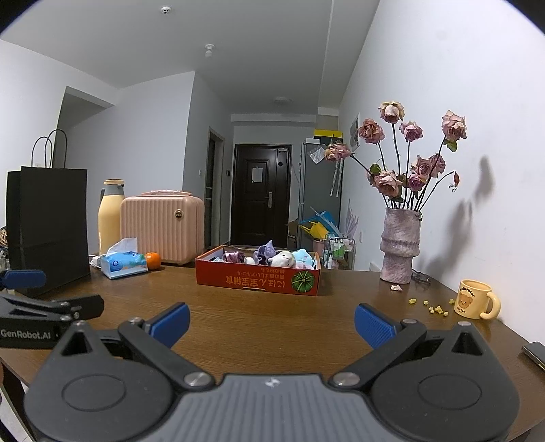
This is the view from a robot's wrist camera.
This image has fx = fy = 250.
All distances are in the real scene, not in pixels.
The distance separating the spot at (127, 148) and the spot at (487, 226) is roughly 3.76 m.
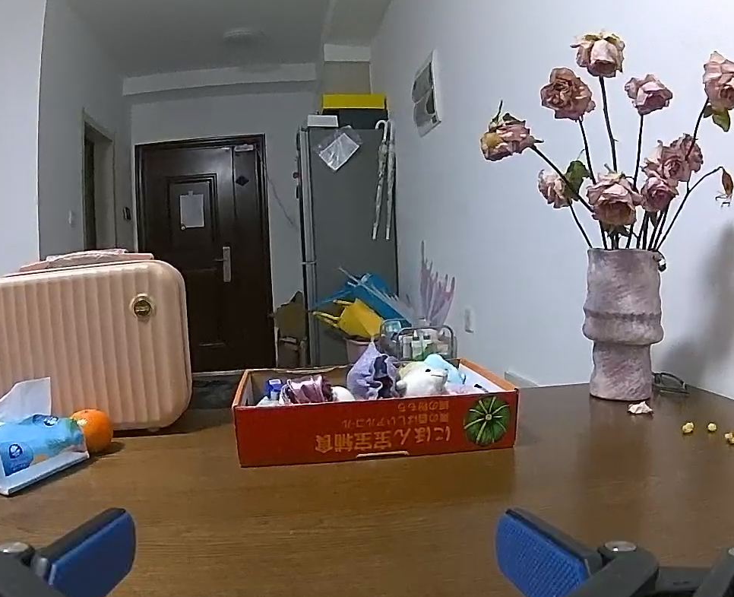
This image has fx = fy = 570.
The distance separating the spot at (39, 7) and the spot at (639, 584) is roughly 3.52 m.
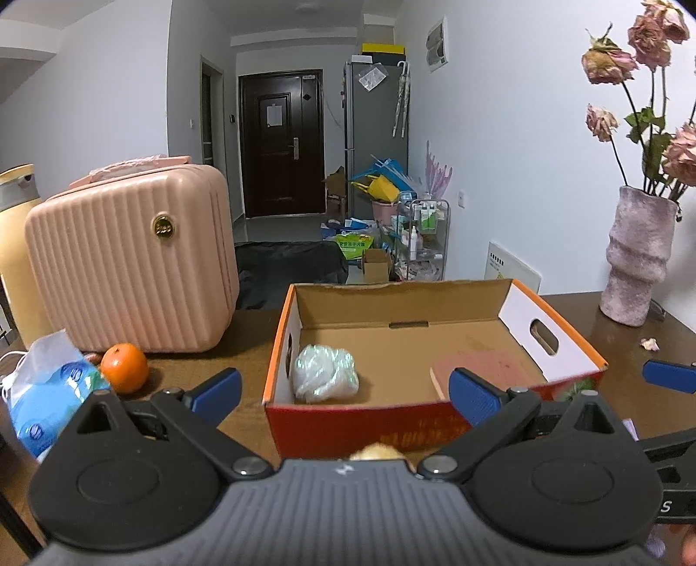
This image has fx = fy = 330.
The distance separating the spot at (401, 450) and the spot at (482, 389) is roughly 0.18 m.
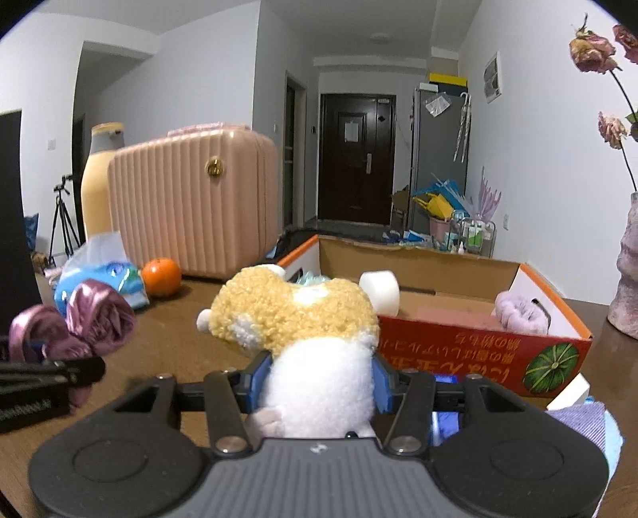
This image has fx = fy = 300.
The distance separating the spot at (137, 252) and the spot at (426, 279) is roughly 0.49 m.
